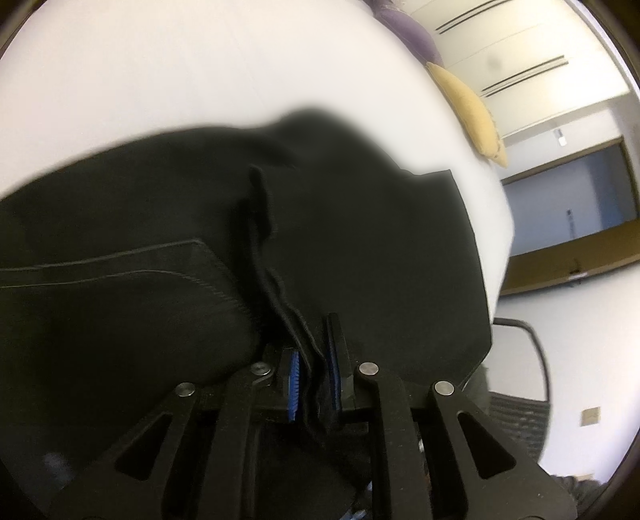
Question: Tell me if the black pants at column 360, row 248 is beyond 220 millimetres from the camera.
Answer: No

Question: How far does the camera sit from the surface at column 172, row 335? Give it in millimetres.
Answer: 96 millimetres

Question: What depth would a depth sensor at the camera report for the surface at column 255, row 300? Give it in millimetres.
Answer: 120 millimetres

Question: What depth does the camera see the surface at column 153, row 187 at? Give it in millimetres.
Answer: 106 millimetres

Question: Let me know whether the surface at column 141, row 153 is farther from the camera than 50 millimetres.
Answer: Yes

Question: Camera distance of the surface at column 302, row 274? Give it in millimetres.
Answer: 136 millimetres

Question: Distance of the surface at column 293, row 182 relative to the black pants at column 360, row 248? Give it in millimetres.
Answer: 61 millimetres

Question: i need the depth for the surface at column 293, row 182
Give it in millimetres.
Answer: 139 millimetres

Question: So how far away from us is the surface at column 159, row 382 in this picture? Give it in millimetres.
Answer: 87 millimetres

